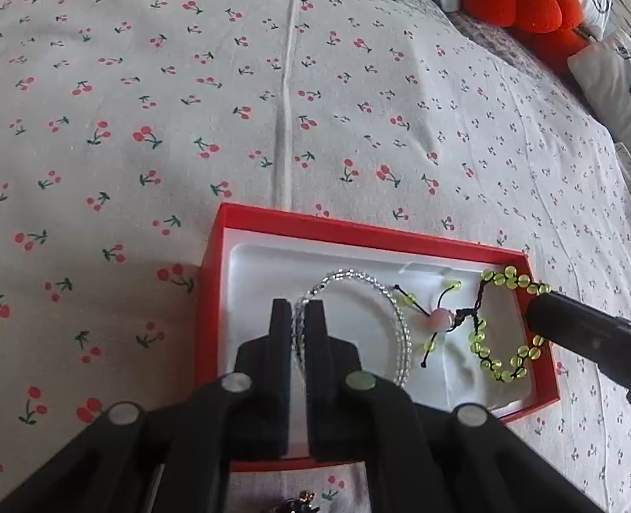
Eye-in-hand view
<question>From this vantage point, how far off is the surface at [47, 285]?
(1) 25.2 cm
(2) 13.1 cm</question>
<answer>2</answer>
<question>Say how far the surface at [47, 285] is from the surface at [50, 416].
(1) 3.9 cm
(2) 5.9 cm
(3) 8.9 cm</question>
<answer>2</answer>
<question>Depth reading at the surface at [574, 76]?
(1) 58.7 cm
(2) 20.1 cm
(3) 34.3 cm</question>
<answer>1</answer>
<question>Find out if the surface at [263, 145] is farther than 10 cm from the camera
(1) No
(2) Yes</question>
<answer>2</answer>
<question>Which is closest to the camera between the surface at [528, 73] and the surface at [94, 207]?
(1) the surface at [94, 207]
(2) the surface at [528, 73]</question>
<answer>1</answer>
